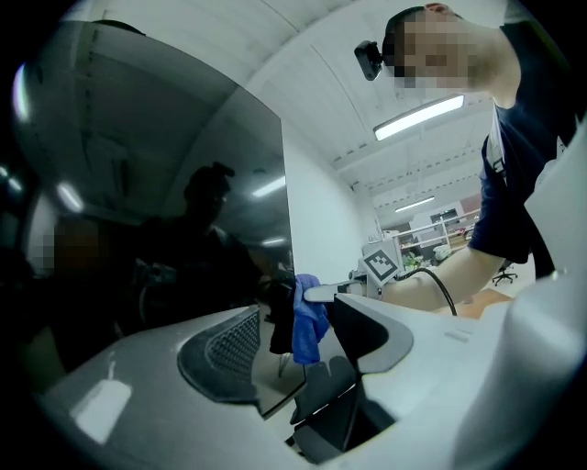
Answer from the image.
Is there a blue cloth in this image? yes
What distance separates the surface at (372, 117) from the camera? It's about 1.31 m away.
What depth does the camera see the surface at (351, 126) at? Around 1.46 m.
